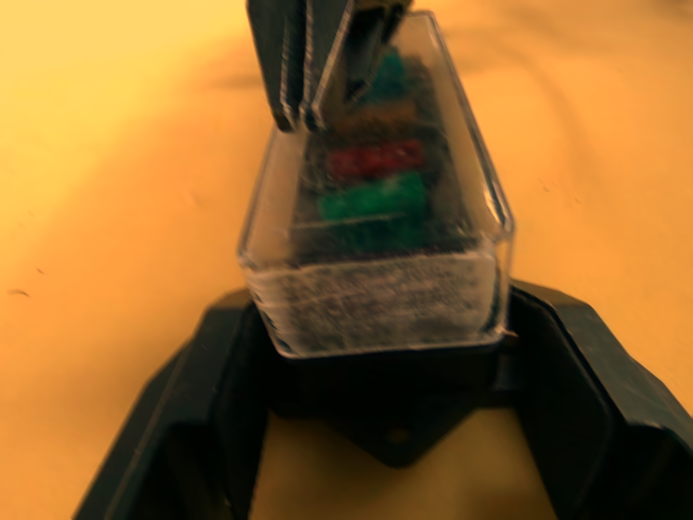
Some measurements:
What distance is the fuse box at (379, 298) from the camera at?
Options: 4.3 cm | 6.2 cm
6.2 cm
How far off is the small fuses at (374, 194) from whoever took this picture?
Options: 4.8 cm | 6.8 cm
6.8 cm
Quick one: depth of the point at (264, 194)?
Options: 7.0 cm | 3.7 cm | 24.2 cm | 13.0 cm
7.0 cm
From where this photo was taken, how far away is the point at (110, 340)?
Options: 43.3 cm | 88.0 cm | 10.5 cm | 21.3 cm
10.5 cm
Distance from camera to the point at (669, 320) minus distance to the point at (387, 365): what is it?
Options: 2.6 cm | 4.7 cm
2.6 cm
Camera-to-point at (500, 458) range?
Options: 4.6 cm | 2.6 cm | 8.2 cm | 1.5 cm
8.2 cm
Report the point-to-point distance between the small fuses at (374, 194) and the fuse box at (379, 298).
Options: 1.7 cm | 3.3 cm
1.7 cm
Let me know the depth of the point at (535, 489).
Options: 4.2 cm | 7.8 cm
7.8 cm
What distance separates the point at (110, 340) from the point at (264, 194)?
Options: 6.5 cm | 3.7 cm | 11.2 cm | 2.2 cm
6.5 cm
